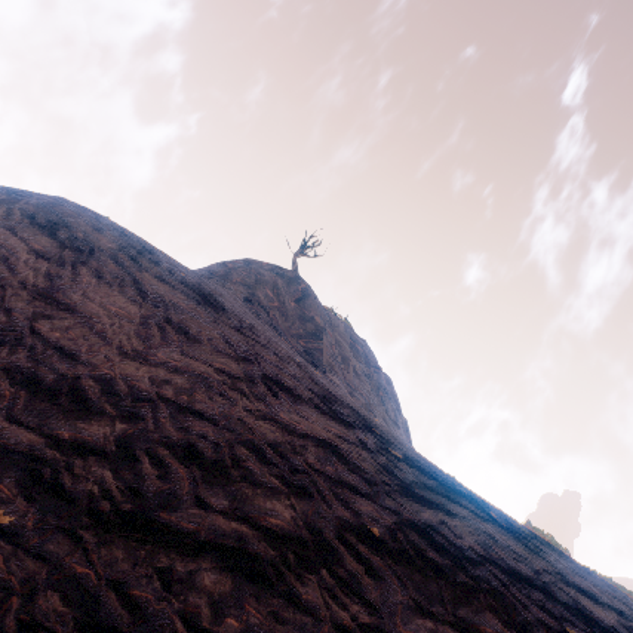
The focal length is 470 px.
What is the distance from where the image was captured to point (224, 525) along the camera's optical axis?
5.70m

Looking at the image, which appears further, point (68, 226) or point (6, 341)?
point (68, 226)

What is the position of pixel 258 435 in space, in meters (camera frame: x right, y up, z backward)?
(-1.08, -2.19, -8.43)

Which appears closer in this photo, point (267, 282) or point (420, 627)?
point (420, 627)

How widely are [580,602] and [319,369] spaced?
1653cm

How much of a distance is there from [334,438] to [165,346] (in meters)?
4.34

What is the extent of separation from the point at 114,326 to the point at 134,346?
884 mm

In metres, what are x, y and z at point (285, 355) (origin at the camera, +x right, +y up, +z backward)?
(-0.99, -1.22, -14.30)

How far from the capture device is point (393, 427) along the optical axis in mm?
29407

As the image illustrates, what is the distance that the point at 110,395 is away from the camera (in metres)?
7.90

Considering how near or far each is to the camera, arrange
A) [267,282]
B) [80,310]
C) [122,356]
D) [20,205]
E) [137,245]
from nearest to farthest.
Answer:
[122,356], [80,310], [20,205], [137,245], [267,282]

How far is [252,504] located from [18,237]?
1002cm

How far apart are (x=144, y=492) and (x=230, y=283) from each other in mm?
19870

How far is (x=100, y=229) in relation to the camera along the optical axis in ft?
51.7

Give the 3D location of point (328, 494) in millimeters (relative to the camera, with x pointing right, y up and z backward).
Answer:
(173, -2878, -7424)

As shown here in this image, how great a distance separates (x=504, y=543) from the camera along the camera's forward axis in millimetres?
8549

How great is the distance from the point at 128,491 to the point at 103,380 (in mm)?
3208

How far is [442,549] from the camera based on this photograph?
722 cm

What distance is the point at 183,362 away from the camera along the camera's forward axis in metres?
10.2

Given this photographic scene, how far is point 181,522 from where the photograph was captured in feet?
17.9

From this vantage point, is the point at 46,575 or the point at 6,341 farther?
the point at 6,341

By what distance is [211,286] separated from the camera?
61.0 feet

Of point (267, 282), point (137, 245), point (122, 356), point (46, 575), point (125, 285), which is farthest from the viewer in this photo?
point (267, 282)
